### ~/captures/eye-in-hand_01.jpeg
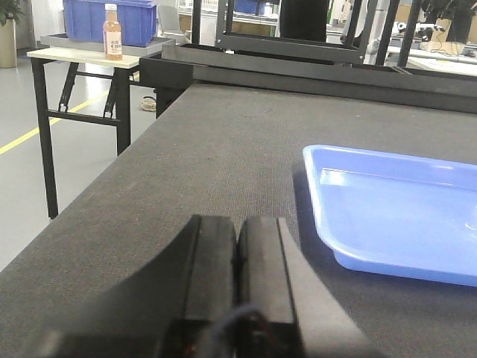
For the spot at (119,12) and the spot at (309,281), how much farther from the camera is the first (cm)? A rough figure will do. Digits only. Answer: 130
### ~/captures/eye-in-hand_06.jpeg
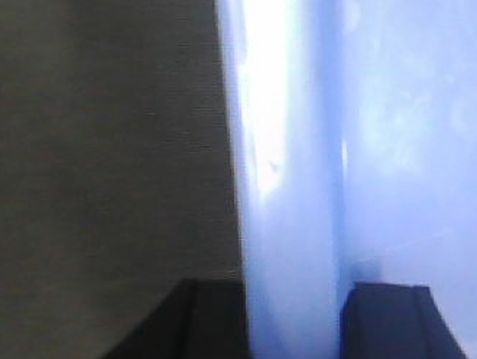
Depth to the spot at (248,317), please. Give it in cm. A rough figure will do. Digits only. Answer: 10
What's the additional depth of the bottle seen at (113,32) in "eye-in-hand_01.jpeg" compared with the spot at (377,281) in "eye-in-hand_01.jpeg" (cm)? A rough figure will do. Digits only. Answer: 94
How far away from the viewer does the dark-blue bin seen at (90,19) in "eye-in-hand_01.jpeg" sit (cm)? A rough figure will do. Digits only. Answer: 139
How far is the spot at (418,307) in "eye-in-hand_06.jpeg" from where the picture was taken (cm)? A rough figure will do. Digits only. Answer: 10
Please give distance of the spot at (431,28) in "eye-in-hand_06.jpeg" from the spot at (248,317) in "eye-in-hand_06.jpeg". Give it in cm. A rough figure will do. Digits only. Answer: 7
